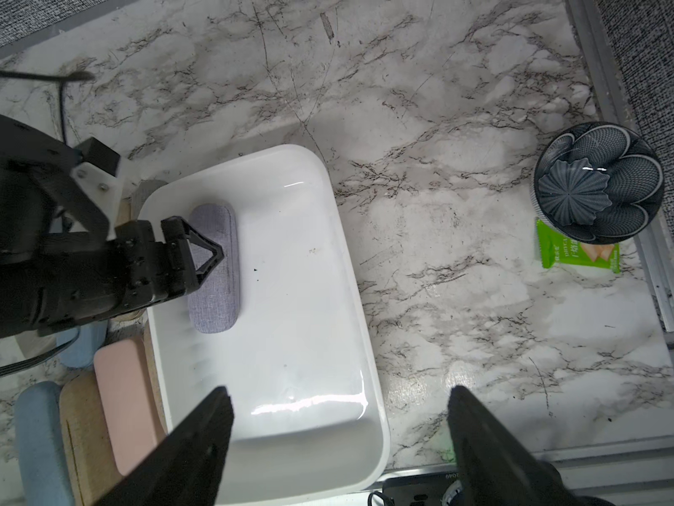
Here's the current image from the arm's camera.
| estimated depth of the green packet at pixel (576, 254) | 12.5 in. |
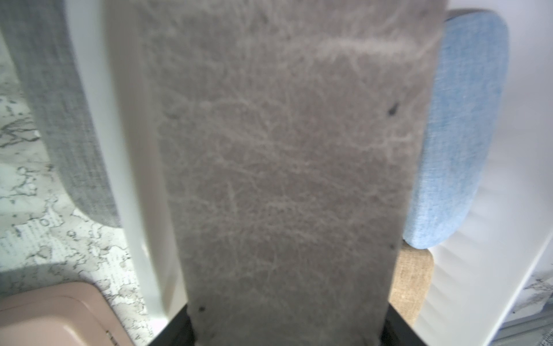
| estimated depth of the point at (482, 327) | 6.3 in. |
